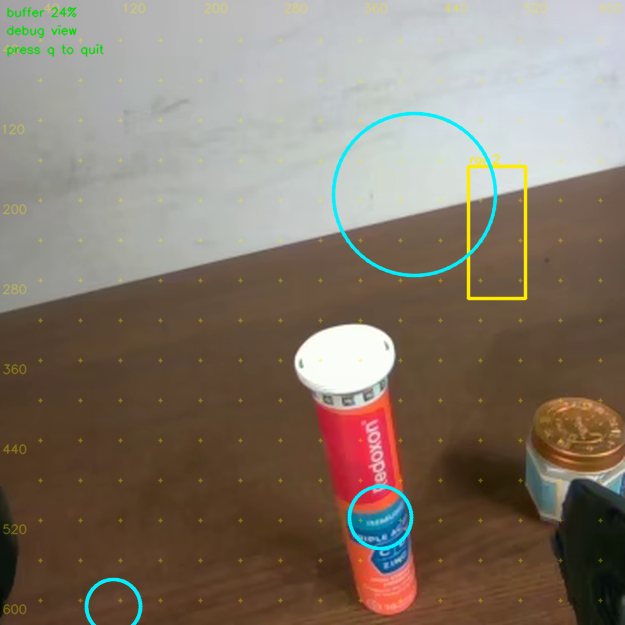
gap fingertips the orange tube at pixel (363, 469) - 0.105 m.
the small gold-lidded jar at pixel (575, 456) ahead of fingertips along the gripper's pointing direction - 0.116 m.
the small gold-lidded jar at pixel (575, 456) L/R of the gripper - Right.
